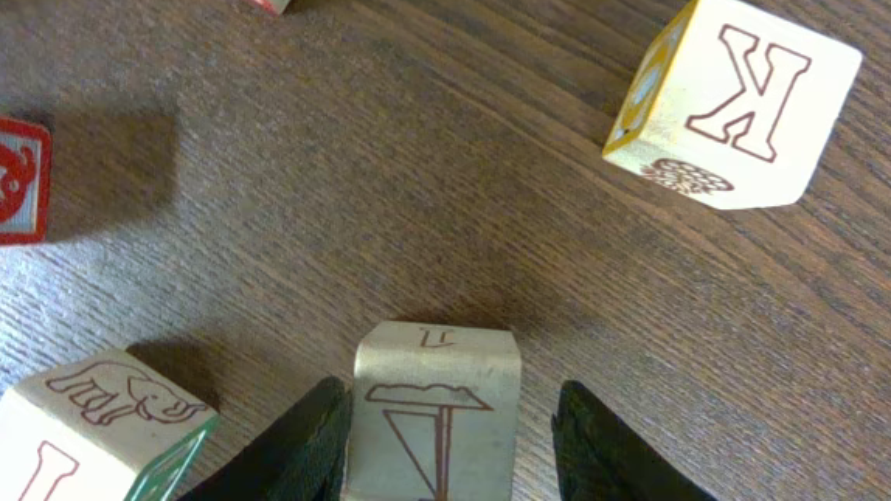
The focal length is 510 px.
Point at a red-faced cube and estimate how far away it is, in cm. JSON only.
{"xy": [3, 145], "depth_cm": 11.3}
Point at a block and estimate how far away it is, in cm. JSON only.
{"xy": [438, 371], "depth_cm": 9.2}
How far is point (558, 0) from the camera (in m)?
0.126
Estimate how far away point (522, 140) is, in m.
0.125
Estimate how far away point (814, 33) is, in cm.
9.0
